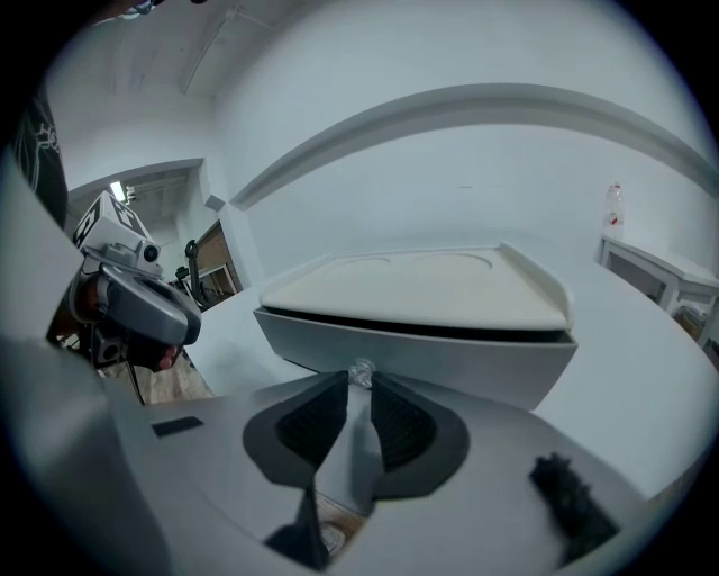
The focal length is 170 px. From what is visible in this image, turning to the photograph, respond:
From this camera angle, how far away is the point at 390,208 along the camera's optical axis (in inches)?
38.37

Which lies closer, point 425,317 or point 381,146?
point 425,317

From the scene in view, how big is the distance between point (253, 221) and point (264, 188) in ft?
1.495

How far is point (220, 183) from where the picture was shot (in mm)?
1430

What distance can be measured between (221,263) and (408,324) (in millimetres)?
3668

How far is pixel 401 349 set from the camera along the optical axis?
9.8cm

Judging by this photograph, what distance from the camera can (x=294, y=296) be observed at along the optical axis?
13.5cm

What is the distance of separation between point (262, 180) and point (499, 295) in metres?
1.857

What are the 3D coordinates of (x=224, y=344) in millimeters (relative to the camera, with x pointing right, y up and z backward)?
(-215, -90, -218)

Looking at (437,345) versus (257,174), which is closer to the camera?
(437,345)

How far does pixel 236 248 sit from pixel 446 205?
219.8 cm

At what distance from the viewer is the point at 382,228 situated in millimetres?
1056

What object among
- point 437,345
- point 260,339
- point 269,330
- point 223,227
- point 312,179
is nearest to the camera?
point 437,345

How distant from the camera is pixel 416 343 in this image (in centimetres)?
9.4

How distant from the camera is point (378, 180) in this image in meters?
0.933

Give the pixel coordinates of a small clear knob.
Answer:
[360, 372]

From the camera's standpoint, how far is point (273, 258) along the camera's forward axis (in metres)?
1.759

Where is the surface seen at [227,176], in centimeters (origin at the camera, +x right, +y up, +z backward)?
(-147.2, 123.5, -139.2)
